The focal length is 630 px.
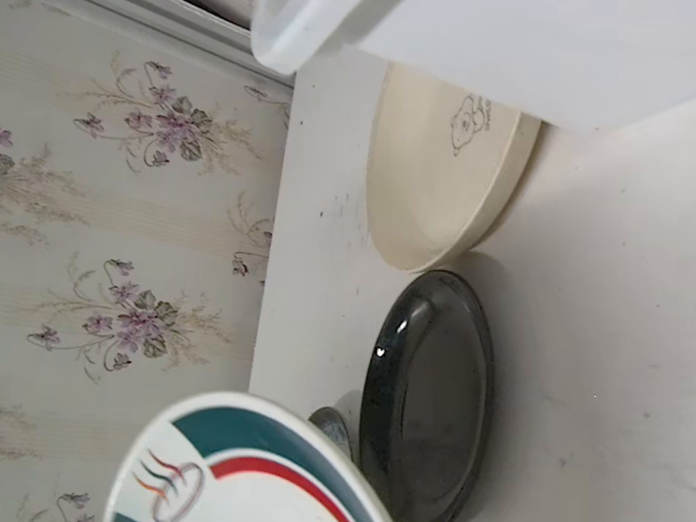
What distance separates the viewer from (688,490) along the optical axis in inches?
7.65

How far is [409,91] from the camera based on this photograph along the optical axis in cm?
48.4

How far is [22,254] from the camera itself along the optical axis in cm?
79.1

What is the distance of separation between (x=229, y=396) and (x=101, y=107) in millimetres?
674

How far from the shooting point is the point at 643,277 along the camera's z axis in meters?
0.239

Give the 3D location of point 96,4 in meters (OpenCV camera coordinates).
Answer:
(-0.245, -0.253, 0.846)

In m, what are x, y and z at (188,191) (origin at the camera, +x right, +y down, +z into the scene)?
(-0.167, -0.071, 0.857)

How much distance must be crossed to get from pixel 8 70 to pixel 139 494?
0.649m

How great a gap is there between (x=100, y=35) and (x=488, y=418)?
696 mm

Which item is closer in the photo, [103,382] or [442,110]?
[442,110]

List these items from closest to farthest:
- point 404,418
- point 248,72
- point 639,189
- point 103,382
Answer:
1. point 639,189
2. point 404,418
3. point 103,382
4. point 248,72

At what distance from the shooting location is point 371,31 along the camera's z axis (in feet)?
0.708

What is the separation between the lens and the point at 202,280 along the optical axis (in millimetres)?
845

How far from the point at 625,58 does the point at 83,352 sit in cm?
70.7

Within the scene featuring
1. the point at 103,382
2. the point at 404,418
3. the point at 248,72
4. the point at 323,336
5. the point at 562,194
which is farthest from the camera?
the point at 248,72

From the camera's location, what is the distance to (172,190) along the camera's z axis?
2.793 ft

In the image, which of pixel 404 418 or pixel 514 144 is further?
pixel 404 418

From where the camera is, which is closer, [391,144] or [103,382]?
[391,144]

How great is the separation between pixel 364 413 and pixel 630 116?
259mm

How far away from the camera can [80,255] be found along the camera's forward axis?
80.8cm

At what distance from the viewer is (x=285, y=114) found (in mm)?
912

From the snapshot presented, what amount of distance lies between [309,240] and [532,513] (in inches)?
17.12

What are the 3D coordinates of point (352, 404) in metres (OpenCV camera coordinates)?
(0.007, 0.103, 0.497)
